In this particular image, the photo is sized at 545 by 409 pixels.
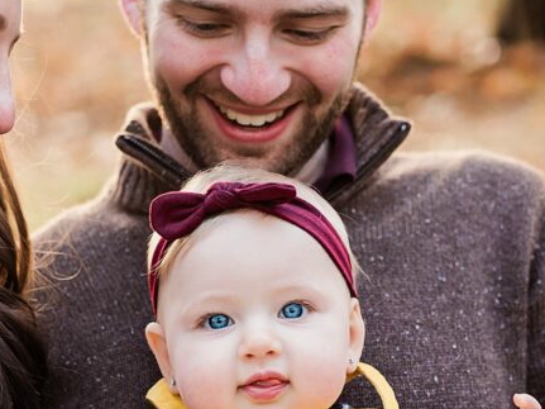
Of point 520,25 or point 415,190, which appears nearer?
point 415,190

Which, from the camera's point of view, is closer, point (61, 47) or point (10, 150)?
point (10, 150)

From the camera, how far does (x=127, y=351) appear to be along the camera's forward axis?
231cm

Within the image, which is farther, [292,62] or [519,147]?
[519,147]

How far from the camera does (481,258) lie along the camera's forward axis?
8.05ft

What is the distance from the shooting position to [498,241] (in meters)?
2.48

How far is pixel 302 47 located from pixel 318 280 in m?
0.63

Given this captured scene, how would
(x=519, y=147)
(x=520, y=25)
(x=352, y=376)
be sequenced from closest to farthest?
1. (x=352, y=376)
2. (x=519, y=147)
3. (x=520, y=25)

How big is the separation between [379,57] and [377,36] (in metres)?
0.61

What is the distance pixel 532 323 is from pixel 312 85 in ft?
2.17

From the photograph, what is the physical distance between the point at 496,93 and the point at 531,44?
80cm

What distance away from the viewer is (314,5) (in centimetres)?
236

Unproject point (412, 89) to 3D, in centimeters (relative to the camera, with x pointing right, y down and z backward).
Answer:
(85, -70, -740)

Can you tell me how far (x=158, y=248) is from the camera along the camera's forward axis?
2.08 metres

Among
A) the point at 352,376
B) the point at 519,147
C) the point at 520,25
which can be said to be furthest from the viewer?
the point at 520,25

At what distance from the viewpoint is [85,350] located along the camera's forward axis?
2.34 m

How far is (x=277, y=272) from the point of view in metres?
1.92

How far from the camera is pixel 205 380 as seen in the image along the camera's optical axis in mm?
1912

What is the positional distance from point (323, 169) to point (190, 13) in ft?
1.50

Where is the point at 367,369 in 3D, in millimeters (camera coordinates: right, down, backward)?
(169, 293, -2110)

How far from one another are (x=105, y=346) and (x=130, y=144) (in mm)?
444

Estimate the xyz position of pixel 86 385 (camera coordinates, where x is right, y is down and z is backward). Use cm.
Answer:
(-37, 36, -231)

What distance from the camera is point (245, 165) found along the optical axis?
2.47m
